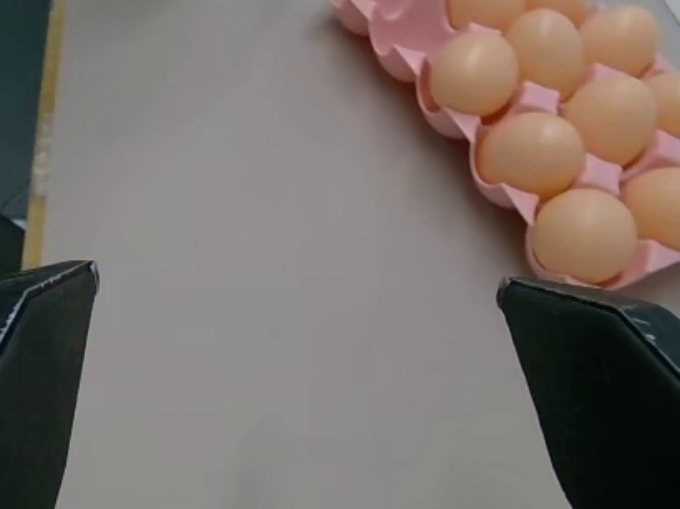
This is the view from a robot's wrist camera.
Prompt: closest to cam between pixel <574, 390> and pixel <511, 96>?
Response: Pixel <574, 390>.

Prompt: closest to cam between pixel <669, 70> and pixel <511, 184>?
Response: Pixel <511, 184>.

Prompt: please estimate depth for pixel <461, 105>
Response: 30.2 centimeters.

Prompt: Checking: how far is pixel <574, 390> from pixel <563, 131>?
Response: 22.4 centimeters.

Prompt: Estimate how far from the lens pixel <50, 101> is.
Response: 31.2 centimeters.

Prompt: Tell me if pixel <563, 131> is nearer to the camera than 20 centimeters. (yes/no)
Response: No.

